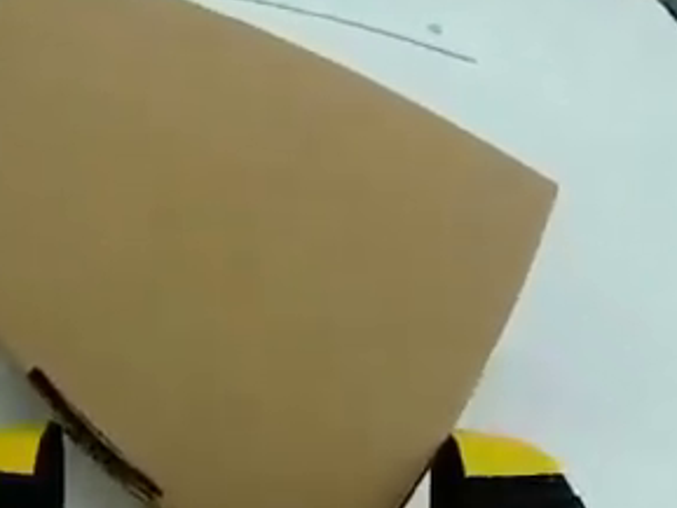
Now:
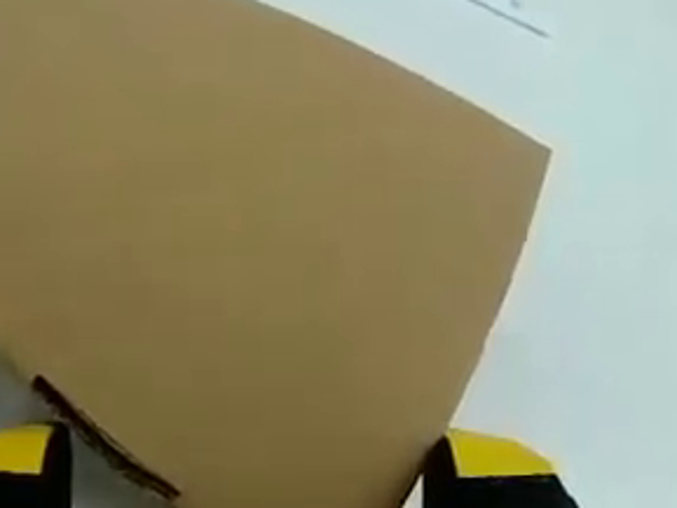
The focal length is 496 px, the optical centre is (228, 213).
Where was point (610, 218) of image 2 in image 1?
[566, 264]
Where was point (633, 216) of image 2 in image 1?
[593, 254]
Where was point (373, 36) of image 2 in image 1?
hidden
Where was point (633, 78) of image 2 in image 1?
[579, 91]
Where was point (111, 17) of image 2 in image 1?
out of view
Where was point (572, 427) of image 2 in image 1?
out of view
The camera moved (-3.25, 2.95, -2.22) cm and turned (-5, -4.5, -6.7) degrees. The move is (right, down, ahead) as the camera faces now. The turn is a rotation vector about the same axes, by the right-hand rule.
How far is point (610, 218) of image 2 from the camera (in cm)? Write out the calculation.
Same point in image 1: (566, 264)
Lens distortion: too large to triangulate
Depth ≈ 24.5 cm
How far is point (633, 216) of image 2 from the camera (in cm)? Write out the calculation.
Same point in image 1: (593, 254)
Lens distortion: too large to triangulate
Depth ≈ 24.7 cm
